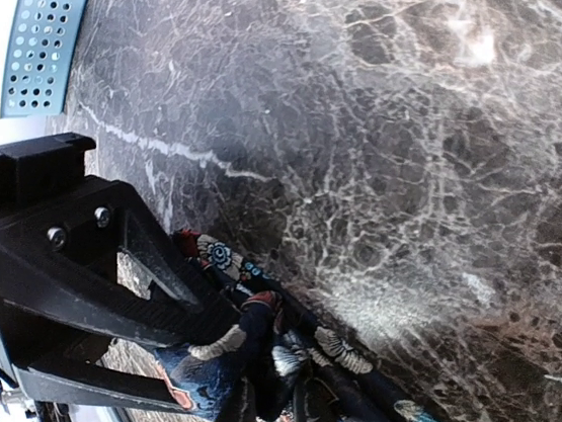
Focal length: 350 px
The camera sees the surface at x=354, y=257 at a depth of 88 millimeters.
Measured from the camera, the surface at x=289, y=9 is 99 millimeters away.
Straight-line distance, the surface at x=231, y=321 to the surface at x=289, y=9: 98 millimeters.
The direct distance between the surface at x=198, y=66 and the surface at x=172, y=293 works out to 93 millimeters.
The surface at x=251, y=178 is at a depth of 115 millimeters.
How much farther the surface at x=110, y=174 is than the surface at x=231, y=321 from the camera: 122 millimeters.
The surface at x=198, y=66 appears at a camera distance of 136 millimeters.
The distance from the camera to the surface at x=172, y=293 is 106 millimeters.
